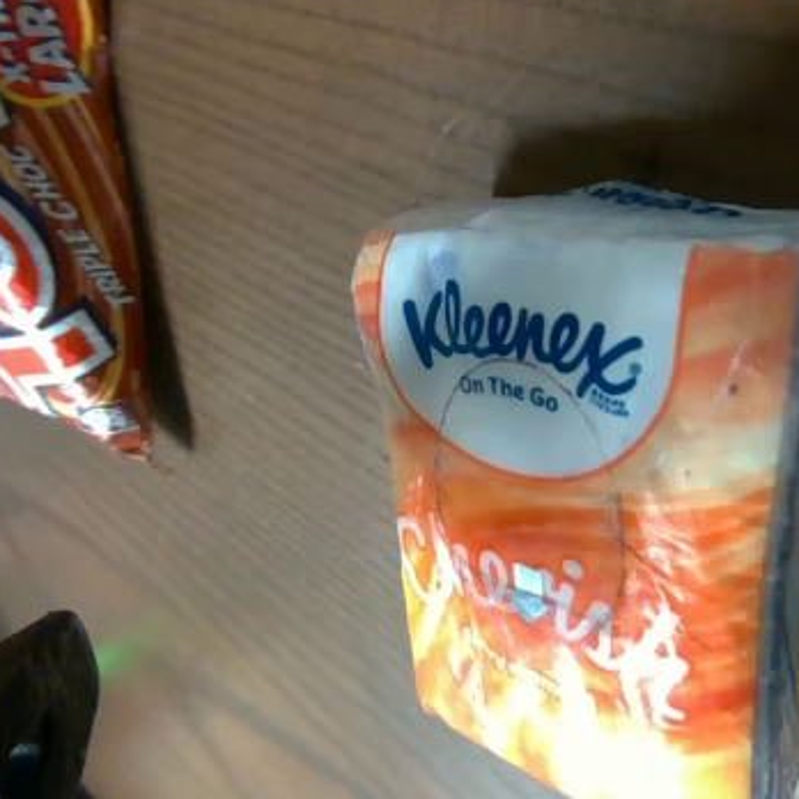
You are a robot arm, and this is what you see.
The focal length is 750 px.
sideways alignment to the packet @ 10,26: 0.077 m left
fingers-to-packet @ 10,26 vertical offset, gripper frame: 0.074 m up
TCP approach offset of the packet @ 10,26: 0.073 m
